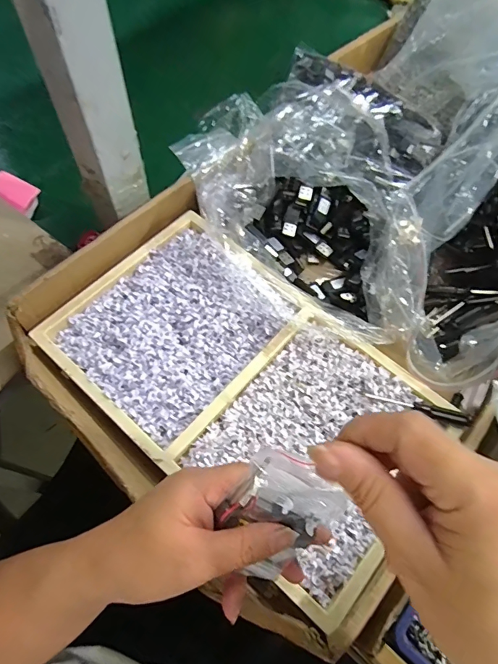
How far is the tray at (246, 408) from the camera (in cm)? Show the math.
Opposite edges: (102, 270), (371, 616)
Actual span across the view: about 37.1 cm
Span in the image = sqrt((371 - 102)^2 + (616 - 270)^2) = 438 px
Focal length: about 410 px
Distance from the camera = focal length * actual span / span in the image = 410 * 37.1 / 438 = 34.7 cm
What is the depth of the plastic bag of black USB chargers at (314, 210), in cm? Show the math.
Opposite edges: (187, 167), (407, 329)
Actual span across the view: about 25.5 cm
Span in the image = sqrt((407 - 187)^2 + (329 - 167)^2) = 273 px
Distance from the camera = focal length * actual span / span in the image = 410 * 25.5 / 273 = 38.3 cm
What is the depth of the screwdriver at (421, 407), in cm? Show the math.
Opposite edges: (364, 395), (472, 423)
Actual span across the view: about 9.2 cm
Span in the image = sqrt((472 - 364)^2 + (423 - 395)^2) = 112 px
Distance from the camera = focal length * actual span / span in the image = 410 * 9.2 / 112 = 33.7 cm
